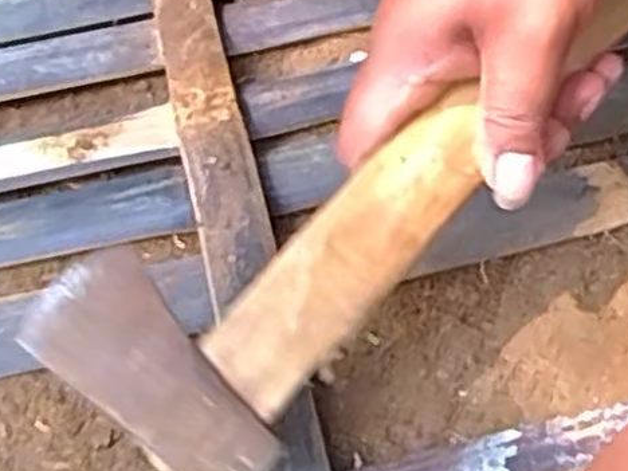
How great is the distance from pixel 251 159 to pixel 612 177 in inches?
6.15

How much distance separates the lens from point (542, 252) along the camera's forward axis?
0.40 meters

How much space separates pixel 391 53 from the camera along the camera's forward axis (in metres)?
0.32

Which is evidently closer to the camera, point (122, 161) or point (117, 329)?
point (117, 329)

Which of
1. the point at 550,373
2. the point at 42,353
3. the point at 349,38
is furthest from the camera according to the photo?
the point at 349,38

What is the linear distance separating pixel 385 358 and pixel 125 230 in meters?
0.13

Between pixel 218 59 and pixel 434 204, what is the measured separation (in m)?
0.16

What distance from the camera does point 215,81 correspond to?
0.42m

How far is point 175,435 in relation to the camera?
0.30 meters

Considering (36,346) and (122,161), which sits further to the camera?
(122,161)

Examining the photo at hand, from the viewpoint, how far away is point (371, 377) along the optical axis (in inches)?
14.63

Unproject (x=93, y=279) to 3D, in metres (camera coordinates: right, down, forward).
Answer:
(-0.072, 0.015, 0.308)

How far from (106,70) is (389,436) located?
22.5 centimetres

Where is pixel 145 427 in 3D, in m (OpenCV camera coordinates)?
(-0.054, 0.061, 0.299)

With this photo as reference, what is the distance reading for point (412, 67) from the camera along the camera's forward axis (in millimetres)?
317

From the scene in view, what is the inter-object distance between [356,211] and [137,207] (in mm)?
128

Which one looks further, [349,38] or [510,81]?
[349,38]

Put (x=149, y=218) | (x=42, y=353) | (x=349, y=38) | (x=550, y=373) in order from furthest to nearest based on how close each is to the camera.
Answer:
1. (x=349, y=38)
2. (x=149, y=218)
3. (x=550, y=373)
4. (x=42, y=353)

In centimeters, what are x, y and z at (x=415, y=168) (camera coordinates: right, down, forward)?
(3.5, -2.3, 32.4)

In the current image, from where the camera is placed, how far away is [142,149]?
0.43 metres

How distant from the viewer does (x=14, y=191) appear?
42.4 cm

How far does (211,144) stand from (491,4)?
150 mm

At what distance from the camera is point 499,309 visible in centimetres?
38.6
